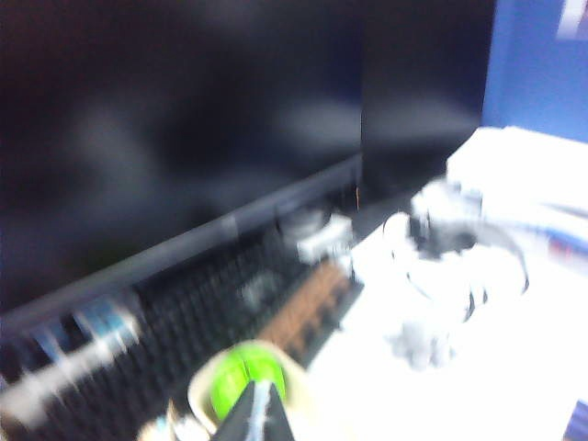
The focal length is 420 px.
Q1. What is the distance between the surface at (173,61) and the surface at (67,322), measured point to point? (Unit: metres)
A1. ~0.340 metres

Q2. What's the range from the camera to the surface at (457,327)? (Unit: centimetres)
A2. ~58.3 centimetres

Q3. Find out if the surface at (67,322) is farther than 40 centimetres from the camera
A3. yes

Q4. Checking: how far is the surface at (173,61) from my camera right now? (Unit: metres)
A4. ~0.453 metres

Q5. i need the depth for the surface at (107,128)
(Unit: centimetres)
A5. ~42.5 centimetres

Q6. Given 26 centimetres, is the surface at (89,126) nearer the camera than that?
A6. no

